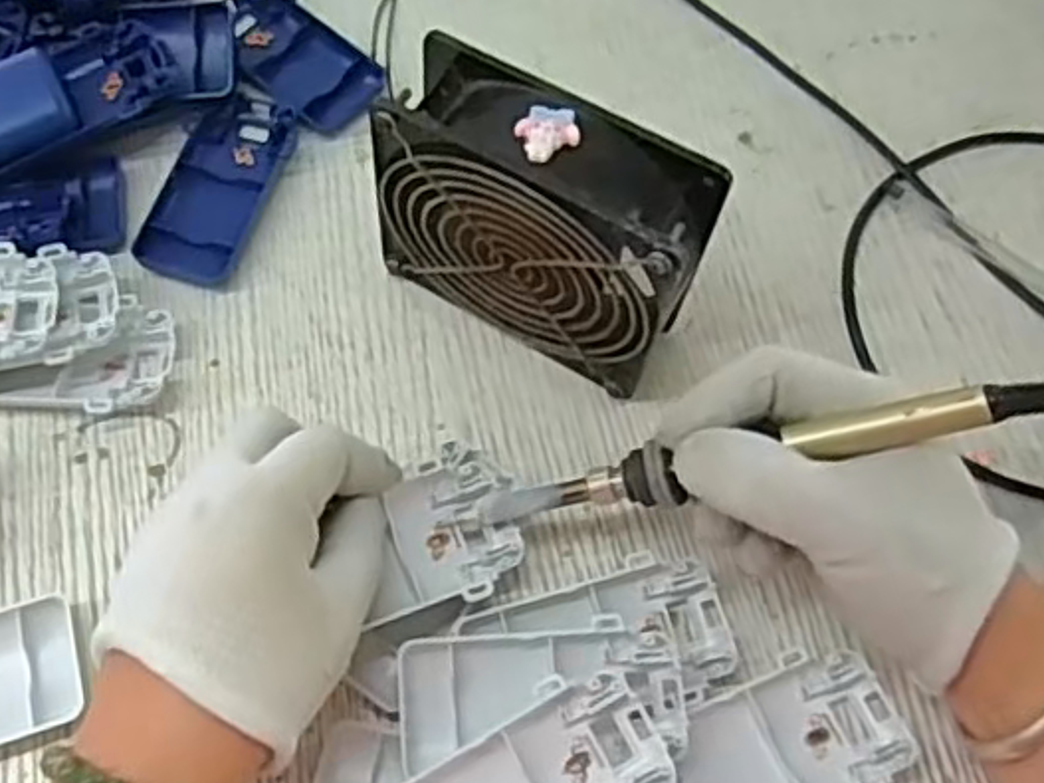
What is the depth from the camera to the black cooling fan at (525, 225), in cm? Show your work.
Opposite edges: (371, 122), (693, 283)
Actual span across the line of sight ~ 13.7 cm
Span in pixels = sqrt((693 - 371)**2 + (283 - 122)**2) = 360 px
Focal length ~ 1100 px
Depth = focal length * actual span / span in pixels = 1100 * 13.7 / 360 = 41.9 cm
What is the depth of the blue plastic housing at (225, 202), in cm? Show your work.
Opposite edges: (262, 101), (173, 281)
Actual span across the line of sight ~ 8.9 cm
Span in pixels = sqrt((262 - 173)**2 + (281 - 101)**2) = 201 px
Depth = focal length * actual span / span in pixels = 1100 * 8.9 / 201 = 48.7 cm
